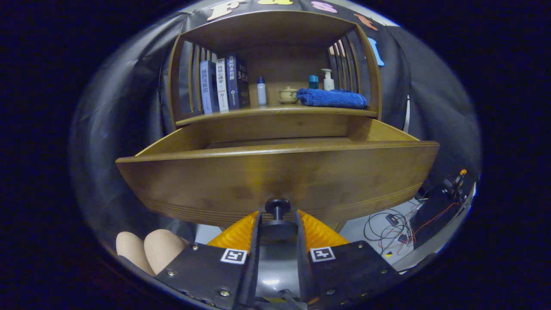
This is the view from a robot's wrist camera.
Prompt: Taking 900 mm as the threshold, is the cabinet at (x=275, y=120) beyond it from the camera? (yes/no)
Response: no

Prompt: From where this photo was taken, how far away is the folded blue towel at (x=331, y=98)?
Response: 305 mm

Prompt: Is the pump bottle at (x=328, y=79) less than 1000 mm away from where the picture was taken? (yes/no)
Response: yes

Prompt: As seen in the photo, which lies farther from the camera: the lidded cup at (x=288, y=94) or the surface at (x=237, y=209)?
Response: the lidded cup at (x=288, y=94)

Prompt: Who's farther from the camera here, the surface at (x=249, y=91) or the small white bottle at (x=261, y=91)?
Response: the surface at (x=249, y=91)

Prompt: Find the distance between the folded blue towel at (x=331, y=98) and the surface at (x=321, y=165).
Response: 273 mm

